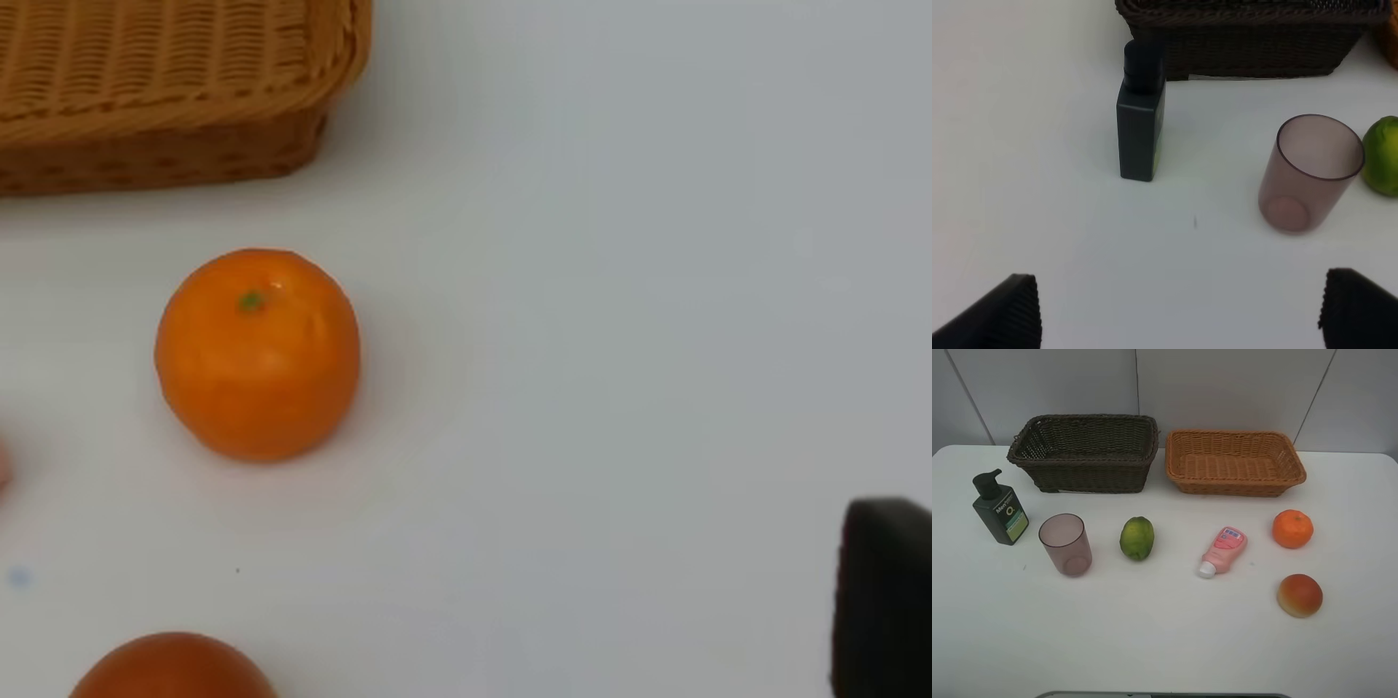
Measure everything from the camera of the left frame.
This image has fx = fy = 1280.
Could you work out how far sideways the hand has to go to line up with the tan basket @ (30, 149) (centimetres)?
left 12.2 centimetres
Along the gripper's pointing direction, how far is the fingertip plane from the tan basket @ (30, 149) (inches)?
15.3 inches
